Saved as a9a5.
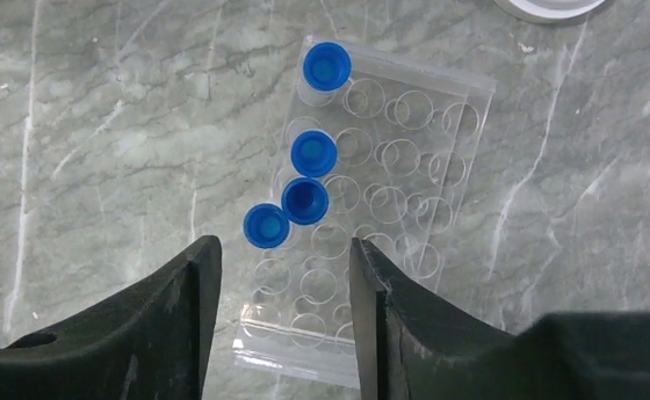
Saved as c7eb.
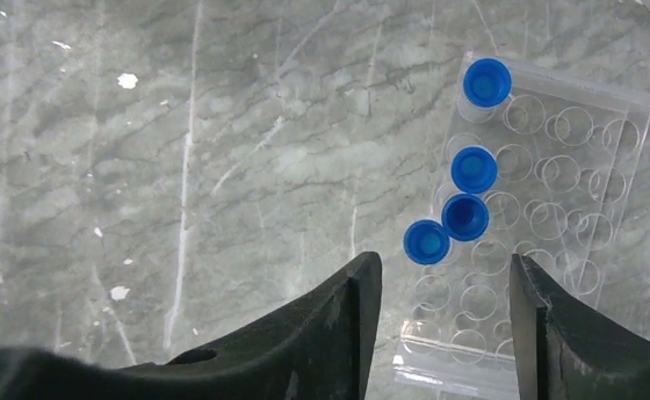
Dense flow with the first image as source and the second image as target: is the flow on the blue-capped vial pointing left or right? Right
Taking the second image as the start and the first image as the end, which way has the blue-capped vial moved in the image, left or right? Left
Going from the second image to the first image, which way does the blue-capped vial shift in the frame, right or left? Left
